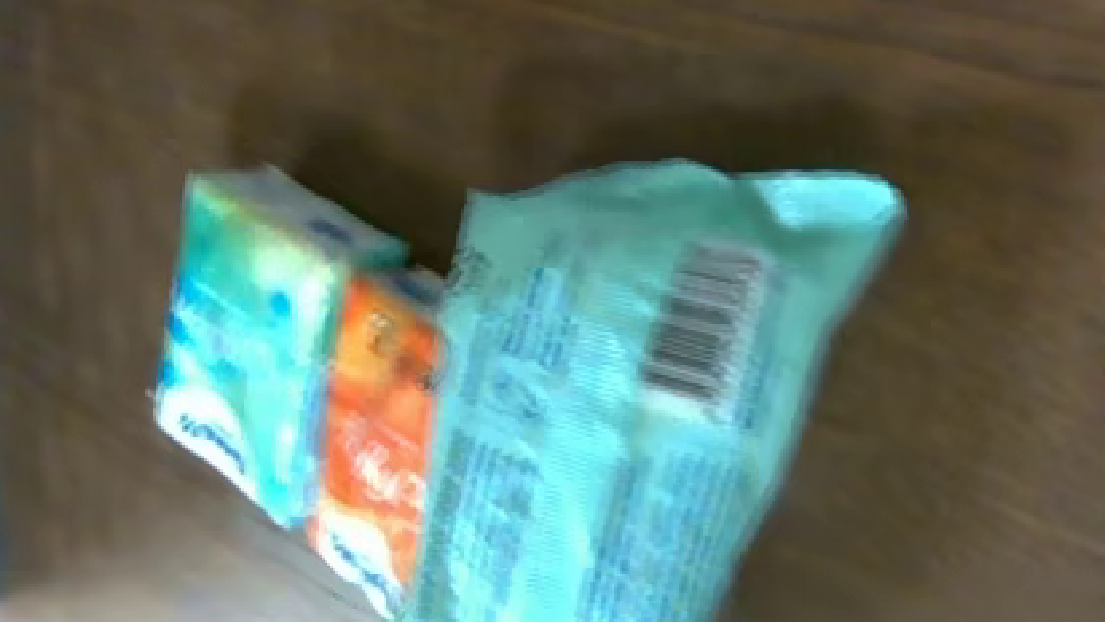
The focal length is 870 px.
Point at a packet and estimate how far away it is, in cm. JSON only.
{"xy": [655, 280], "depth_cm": 13.8}
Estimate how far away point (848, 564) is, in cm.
16.7
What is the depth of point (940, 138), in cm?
14.5
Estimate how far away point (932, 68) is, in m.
0.144
